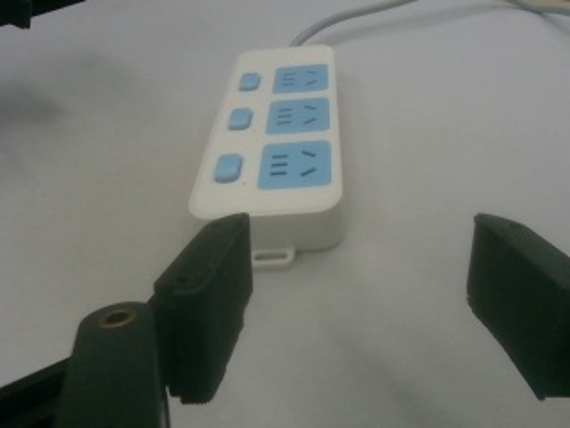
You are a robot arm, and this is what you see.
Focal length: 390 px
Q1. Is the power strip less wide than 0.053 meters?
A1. No.

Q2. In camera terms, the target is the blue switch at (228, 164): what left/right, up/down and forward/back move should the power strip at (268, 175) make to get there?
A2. Left by 0.020 meters; up by 0.006 meters; forward by 0.004 meters.

